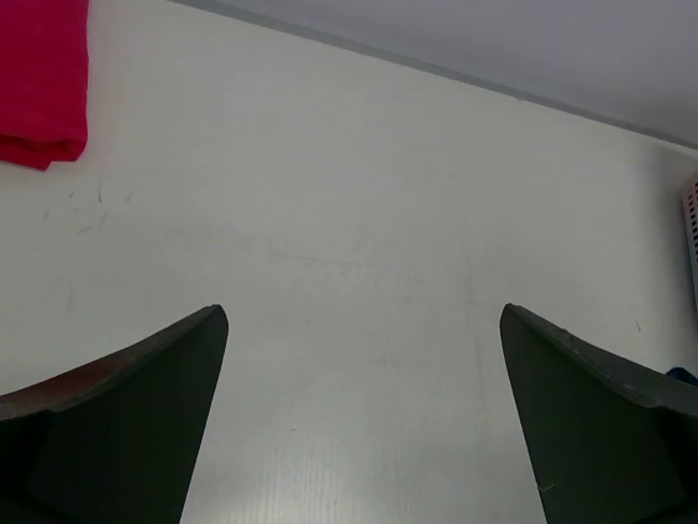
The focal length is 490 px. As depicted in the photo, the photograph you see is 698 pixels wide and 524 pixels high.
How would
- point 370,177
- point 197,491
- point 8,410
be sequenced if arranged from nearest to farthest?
1. point 8,410
2. point 197,491
3. point 370,177

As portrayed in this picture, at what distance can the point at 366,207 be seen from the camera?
452 mm

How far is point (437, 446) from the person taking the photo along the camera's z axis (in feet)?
1.273

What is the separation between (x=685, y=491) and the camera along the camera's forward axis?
0.062 m

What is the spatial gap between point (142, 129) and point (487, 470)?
15.84 inches

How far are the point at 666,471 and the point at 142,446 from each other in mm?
92

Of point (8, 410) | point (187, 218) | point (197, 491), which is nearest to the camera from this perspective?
point (8, 410)

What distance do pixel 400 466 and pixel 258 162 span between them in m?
0.280

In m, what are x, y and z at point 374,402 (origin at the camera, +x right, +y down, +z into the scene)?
(0.021, 0.111, 0.385)

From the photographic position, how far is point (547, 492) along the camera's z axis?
11.1 cm

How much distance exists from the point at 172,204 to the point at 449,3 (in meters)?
0.368

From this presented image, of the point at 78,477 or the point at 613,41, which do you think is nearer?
the point at 78,477

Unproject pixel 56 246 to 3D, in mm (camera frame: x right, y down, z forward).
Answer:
(-210, -11, 353)

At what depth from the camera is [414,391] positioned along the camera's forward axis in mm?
400

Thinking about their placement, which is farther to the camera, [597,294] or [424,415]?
[597,294]

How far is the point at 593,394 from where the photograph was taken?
0.288 ft

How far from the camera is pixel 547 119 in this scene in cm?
59.0

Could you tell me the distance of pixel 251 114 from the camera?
449 millimetres

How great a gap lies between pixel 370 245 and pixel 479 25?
1.009ft

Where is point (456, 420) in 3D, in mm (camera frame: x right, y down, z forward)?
(90, 133, 401)

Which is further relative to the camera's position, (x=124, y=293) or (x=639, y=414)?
(x=124, y=293)

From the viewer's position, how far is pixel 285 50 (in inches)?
19.32

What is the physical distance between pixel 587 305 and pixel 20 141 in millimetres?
527
